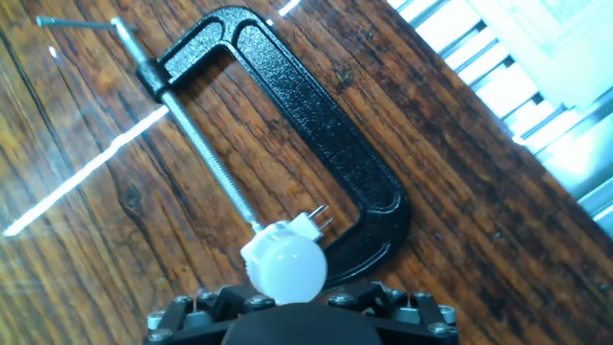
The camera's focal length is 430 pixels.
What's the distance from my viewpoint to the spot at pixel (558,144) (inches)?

14.0 inches

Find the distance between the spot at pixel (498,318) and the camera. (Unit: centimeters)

35.2 centimeters

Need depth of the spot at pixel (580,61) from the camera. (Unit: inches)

14.1 inches

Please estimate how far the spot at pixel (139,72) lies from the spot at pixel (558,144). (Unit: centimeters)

38.9 centimeters

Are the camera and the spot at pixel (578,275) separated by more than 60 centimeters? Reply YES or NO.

NO

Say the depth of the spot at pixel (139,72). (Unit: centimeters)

43.3 centimeters

